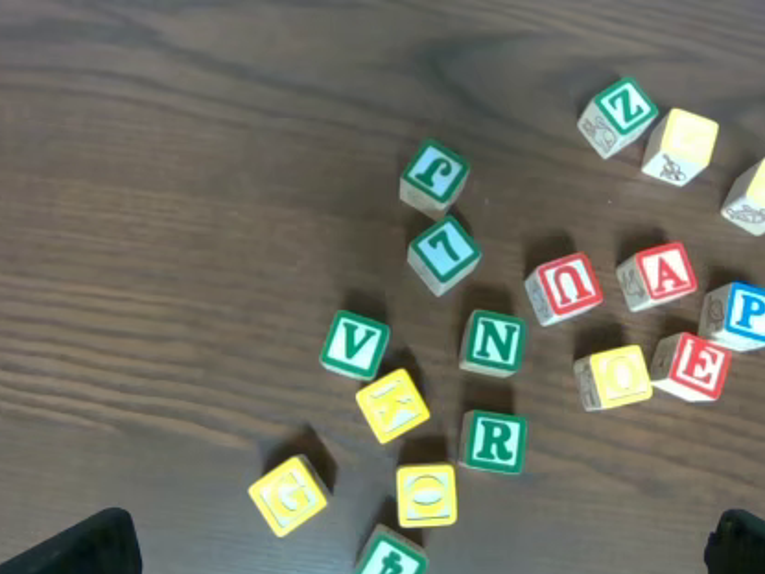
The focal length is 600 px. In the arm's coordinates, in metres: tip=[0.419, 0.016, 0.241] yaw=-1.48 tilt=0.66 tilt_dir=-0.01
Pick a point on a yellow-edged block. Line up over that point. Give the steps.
Yellow-edged block: pixel (424, 478)
Going straight down, the gripper lands at: (382, 480)
Gap right in the picture ≈ 0.021 m
Gap up in the picture ≈ 0.002 m
Picture right, in the arm's axes = (cos(yaw), sin(yaw)) = (cos(-1.48), sin(-1.48)) = (0.091, -0.996)
Picture up, in the arm's axes = (-sin(yaw), cos(yaw)) = (0.996, 0.091)
Move = gap right × picture right + gap up × picture up = 0.021 × (0.091, -0.996) + 0.002 × (0.996, 0.091) = (0.004, -0.021) m
New position = tip + move = (0.419, 0.016) + (0.004, -0.021) = (0.423, -0.005) m
Length of the move = √(0.004² + (-0.021)²) = 0.021 m
Lined up to begin with (within 0.02 m)? 0.021 ≥ 0.02, so no
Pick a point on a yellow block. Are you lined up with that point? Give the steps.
Yellow block: pixel (391, 405)
Going straight down, the gripper lands at: (382, 480)
Gap right in the picture ≈ 0.004 m
Gap up in the picture ≈ 0.040 m
Picture right, in the arm's axes = (cos(yaw), sin(yaw)) = (cos(-1.48), sin(-1.48)) = (0.091, -0.996)
Picture up, in the arm's axes = (-sin(yaw), cos(yaw)) = (0.996, 0.091)
Move = gap right × picture right + gap up × picture up = 0.004 × (0.091, -0.996) + 0.040 × (0.996, 0.091) = (0.040, 0.000) m
New position = tip + move = (0.419, 0.016) + (0.040, 0.000) = (0.459, 0.016) m
Length of the move = √(0.040² + 0.000²) = 0.040 m
Lined up (within 0.02 m)? 0.040 ≥ 0.02, so no
